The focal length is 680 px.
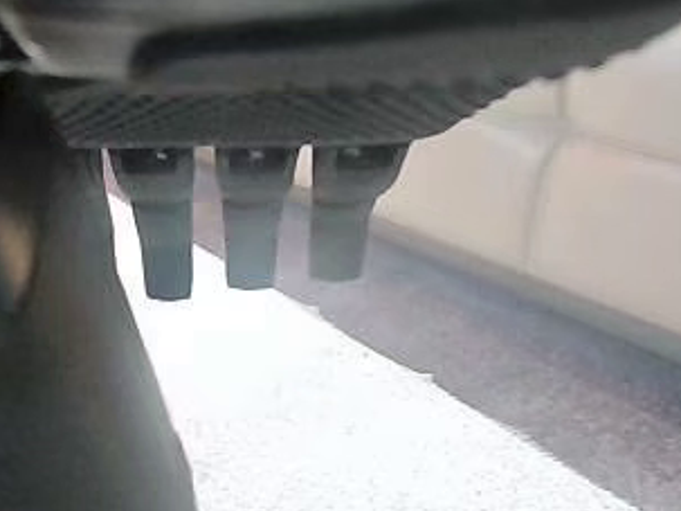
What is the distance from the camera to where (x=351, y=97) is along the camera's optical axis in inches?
2.64

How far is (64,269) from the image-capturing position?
58mm

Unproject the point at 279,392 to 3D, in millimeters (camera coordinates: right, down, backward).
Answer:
(-58, 138, -679)

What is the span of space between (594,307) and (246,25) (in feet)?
2.204

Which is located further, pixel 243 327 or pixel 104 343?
pixel 243 327

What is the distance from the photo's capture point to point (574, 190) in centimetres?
65.3

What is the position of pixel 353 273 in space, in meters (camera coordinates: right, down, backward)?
(0.003, 0.004, -0.141)

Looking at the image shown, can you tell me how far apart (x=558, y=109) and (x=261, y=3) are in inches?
24.60

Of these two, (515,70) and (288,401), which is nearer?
(515,70)

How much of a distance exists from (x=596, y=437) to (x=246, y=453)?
29.9 cm

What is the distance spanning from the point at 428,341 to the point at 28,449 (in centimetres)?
72.4

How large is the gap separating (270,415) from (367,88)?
61.2 cm

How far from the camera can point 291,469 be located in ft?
1.908

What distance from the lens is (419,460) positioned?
1.949 ft

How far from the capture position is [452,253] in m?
0.785

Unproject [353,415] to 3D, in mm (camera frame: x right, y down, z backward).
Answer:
(14, 152, -649)

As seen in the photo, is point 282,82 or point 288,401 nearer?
point 282,82

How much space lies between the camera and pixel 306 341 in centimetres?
76.3

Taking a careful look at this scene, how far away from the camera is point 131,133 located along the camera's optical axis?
0.066 metres

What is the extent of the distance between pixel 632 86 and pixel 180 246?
21.12 inches

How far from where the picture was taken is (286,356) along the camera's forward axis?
0.737 m
